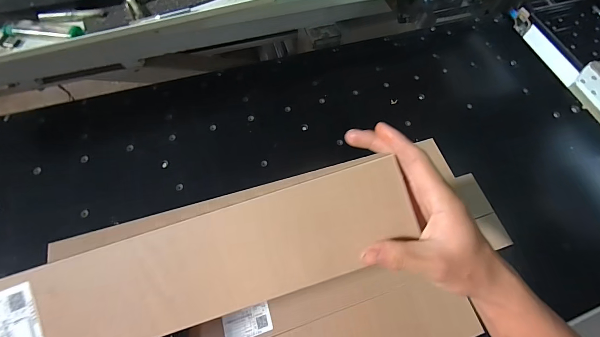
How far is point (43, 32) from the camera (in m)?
0.374
